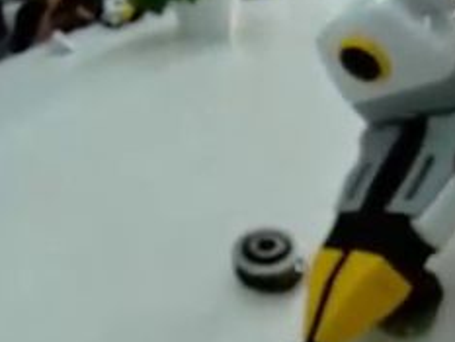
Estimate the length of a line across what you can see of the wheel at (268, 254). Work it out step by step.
True size ~ 4.1 cm
Opposite edges: (268, 227), (268, 292)
Size in pixels = 292 - 227 = 65 px
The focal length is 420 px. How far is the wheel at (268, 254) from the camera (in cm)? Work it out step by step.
Depth = focal length * true size / size in pixels = 420 * 4.1 / 65 = 26.5 cm
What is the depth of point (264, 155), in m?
0.382
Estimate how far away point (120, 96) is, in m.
0.550
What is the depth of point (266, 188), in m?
0.336
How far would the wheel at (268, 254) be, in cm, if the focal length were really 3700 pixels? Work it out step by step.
Depth = focal length * true size / size in pixels = 3700 * 4.1 / 65 = 233.4 cm
